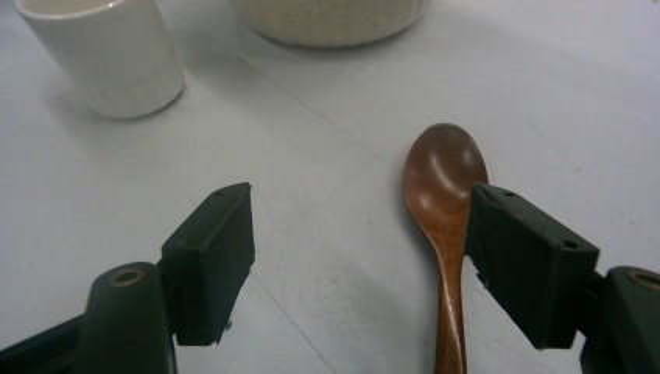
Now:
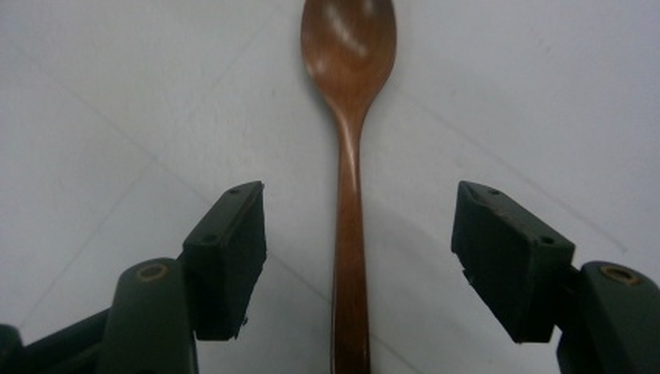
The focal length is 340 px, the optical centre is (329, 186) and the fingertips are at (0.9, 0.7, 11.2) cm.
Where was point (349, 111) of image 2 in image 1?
[447, 246]
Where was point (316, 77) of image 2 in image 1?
[415, 213]
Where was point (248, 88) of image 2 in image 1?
[345, 215]
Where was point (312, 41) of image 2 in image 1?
[415, 182]
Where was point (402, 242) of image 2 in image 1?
out of view
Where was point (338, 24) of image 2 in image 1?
[441, 171]
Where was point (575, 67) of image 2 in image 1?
out of view
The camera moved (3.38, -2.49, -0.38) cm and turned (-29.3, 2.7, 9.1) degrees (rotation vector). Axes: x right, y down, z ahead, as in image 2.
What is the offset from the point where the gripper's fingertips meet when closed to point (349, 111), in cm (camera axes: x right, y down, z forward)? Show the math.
Same point in image 1: (447, 246)
Lens distortion: small
With the camera's turn undone = (447, 246) rotated by (29.3, -2.7, -9.1) degrees = (429, 48)
Shift in x = 429 - 349 = 80 px
Pixels from centre = 429 - 329 = 100 px
Depth = (focal length · move right - pixels from centre · move ahead) / shift = (340 · 3.38 - 100 · (-0.38)) / 80 = (1149.2 - (-38)) / 80 = 1187.2 / 80 = 14.8 cm
Right of the camera = (x - centre x) · depth / focal length = (349 - 329) · 14.8 / 340 = 0.9 cm
Down from the camera = (y - centre y) · depth / focal length = (111 - 186) · 14.8 / 340 = -3.3 cm
Offset = (right, down, depth) - fingertips = (0.9, -3.3, 14.8) - (0.9, 0.7, 11.2) = (0.0, -4.0, 3.6) cm
Is that point where the fingertips would close? no
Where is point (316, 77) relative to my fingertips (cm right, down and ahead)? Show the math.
Same point in image 1: (415, 213)
Lens distortion: small
With the camera's turn undone = (415, 213) rotated by (29.3, -2.7, -9.1) degrees = (395, 16)
Shift in x = 395 - 316 = 79 px
Pixels from centre = 395 - 329 = 66 px
Depth = (focal length · move right - pixels from centre · move ahead) / shift = (340 · 3.38 - 66 · (-0.38)) / 79 = (1149.2 - (-25.08)) / 79 = 1174.28 / 79 = 14.9 cm
Right of the camera = (x - centre x) · depth / focal length = (316 - 329) · 14.9 / 340 = -0.6 cm
Down from the camera = (y - centre y) · depth / focal length = (77 - 186) · 14.9 / 340 = -4.8 cm
Offset = (right, down, depth) - fingertips = (-0.6, -4.8, 14.9) - (0.9, 0.7, 11.2) = (-1.5, -5.5, 3.7) cm
Is that point where the fingertips would close? no
